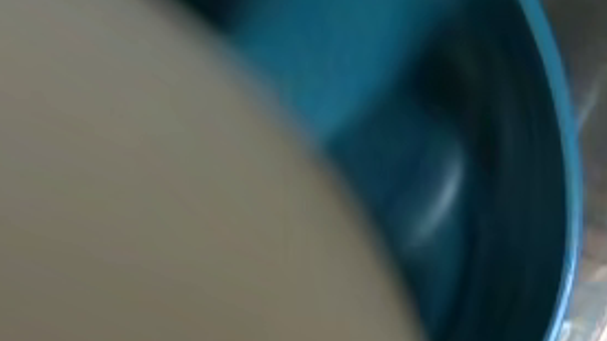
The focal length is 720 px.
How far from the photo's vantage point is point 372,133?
17.5cm

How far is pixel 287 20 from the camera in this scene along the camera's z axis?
0.173 m

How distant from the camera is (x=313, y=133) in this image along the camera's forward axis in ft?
0.591

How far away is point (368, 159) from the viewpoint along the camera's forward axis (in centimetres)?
17.7

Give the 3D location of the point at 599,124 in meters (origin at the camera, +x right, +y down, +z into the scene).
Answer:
(0.071, -0.011, 0.163)

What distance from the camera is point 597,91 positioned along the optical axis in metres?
0.160

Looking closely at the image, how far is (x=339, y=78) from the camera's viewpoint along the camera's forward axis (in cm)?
17.3

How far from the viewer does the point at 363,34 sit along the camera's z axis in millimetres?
168

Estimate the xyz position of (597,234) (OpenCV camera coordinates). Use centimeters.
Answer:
(7.6, 1.6, 17.5)

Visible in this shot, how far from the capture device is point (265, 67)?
17.9 centimetres

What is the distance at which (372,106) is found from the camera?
0.173m

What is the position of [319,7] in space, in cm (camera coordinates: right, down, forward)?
(0.4, -3.7, 16.9)
